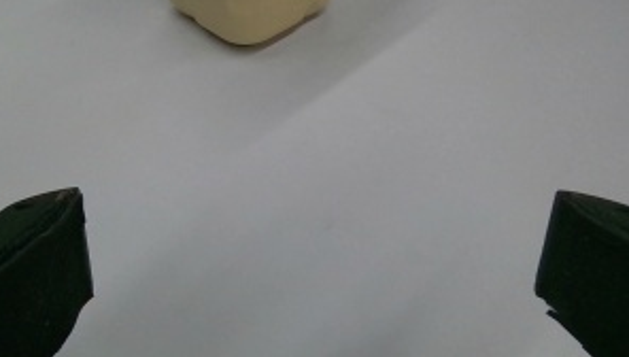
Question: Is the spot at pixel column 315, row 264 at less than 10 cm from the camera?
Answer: Nope

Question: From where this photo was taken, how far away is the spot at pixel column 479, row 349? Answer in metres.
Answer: 0.166

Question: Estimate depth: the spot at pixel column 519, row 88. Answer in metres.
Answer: 0.259

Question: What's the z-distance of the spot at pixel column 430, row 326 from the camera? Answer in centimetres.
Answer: 17.0

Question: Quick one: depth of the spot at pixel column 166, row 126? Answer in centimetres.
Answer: 22.5

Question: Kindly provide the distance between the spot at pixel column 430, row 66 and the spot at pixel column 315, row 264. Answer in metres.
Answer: 0.143

